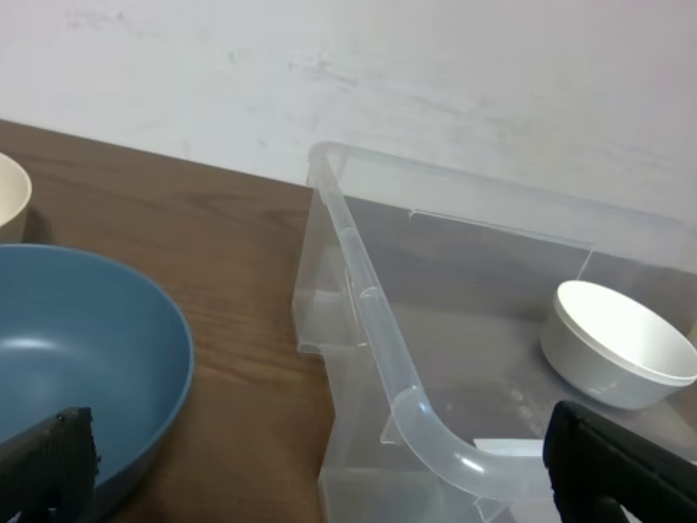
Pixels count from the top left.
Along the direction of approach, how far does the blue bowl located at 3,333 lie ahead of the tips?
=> Estimated 15.8 centimetres.
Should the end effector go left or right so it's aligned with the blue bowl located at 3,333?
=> Left, as far as I can tell.
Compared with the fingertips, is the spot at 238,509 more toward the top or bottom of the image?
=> The spot at 238,509 is closer to the bottom edge than the fingertips.
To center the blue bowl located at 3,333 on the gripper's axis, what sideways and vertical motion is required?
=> The gripper should go 18.0 centimetres to the left and 8.6 centimetres down.
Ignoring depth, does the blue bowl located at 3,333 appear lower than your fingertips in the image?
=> No.
